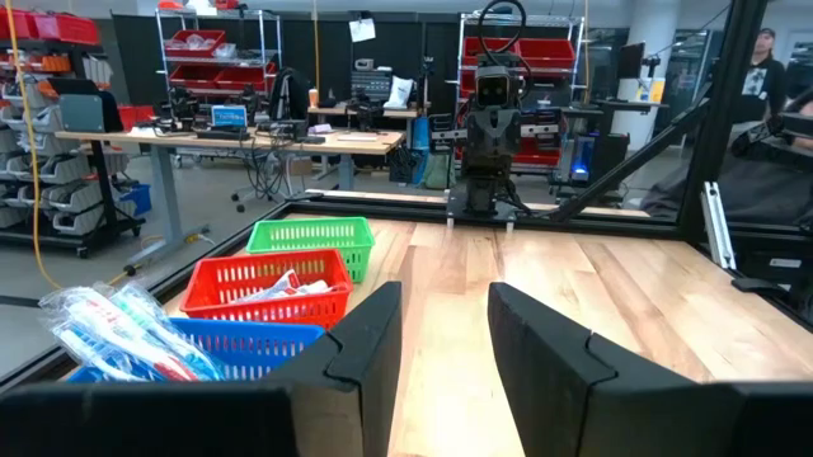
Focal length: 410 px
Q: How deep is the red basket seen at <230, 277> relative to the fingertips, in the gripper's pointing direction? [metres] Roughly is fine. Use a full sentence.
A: Moving straight along its axis, the tool tip reaches the level of the red basket seen at <230, 277> after 0.32 metres.
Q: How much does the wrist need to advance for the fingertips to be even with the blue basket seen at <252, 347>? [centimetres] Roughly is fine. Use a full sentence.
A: Ignoring sideways offset, the blue basket seen at <252, 347> is ahead of the fingertips along the gripper's pointing direction by 19 centimetres.
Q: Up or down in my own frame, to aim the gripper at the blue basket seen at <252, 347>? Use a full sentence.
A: In the gripper's frame, pointing straight at the blue basket seen at <252, 347> requires the gripper to move down.
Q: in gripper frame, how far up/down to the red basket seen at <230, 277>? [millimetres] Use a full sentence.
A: The gripper's vertical error to the red basket seen at <230, 277>, expressed in its own frame, is 150 millimetres down.
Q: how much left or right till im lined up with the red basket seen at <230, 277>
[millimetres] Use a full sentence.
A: The left/right gap between the gripper fingers and the red basket seen at <230, 277> measures 213 millimetres left.
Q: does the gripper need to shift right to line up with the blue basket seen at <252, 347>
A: No.
